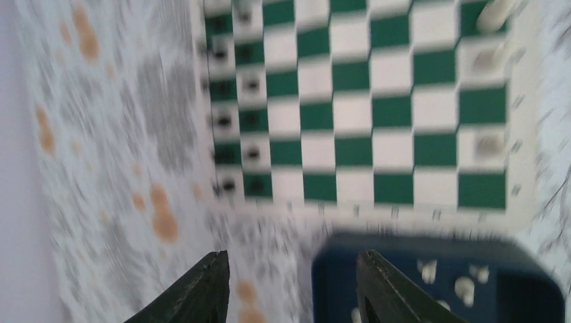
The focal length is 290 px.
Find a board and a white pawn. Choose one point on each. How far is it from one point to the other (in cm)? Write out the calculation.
Board: pixel (370, 127), depth: about 28.6 cm
White pawn: pixel (492, 25), depth: about 23.8 cm
Difference in the image plane: about 11.8 cm
Depth difference = 28.6 - 23.8 = 4.8 cm
Straight-line distance = sqrt(difference in the image plane^2 + depth difference^2) = sqrt(11.8^2 + 4.8^2) = 12.7 cm
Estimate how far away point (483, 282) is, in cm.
26.4
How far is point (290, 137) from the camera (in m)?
0.318
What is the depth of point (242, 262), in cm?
36.1
